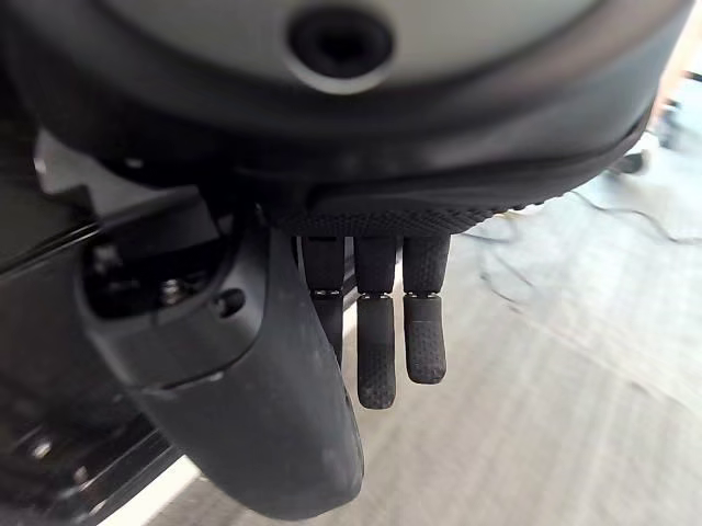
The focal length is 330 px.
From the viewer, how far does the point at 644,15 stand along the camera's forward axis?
4.1 cm

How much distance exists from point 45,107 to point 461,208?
7.3 centimetres

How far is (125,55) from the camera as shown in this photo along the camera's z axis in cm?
4.1

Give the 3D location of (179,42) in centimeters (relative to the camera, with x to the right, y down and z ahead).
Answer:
(-2.1, -2.8, 3.9)

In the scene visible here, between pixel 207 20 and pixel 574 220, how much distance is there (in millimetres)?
1223

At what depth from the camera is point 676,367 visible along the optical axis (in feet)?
2.338

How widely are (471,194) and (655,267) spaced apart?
1.185 m

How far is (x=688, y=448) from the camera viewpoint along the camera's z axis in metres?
0.600

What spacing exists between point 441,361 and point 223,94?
128 millimetres

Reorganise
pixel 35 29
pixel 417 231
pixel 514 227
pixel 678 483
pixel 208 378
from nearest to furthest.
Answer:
pixel 35 29
pixel 208 378
pixel 417 231
pixel 678 483
pixel 514 227

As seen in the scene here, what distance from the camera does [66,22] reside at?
38 mm

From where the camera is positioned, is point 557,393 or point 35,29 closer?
point 35,29

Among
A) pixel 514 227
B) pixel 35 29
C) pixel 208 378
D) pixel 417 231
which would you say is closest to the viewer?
pixel 35 29

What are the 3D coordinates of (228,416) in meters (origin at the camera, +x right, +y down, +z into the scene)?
(-0.025, 0.028, 0.067)

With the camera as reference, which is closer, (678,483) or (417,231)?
(417,231)

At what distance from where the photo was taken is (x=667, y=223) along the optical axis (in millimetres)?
1059

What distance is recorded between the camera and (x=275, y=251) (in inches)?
2.73

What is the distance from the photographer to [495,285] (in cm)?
82.3

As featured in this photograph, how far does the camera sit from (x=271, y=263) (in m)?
0.068

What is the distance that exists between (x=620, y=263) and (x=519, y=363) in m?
0.505

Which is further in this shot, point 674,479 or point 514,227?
point 514,227

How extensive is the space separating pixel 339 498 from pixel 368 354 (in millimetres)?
56

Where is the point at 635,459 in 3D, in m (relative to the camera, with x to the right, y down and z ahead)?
(0.503, 0.320, 0.583)
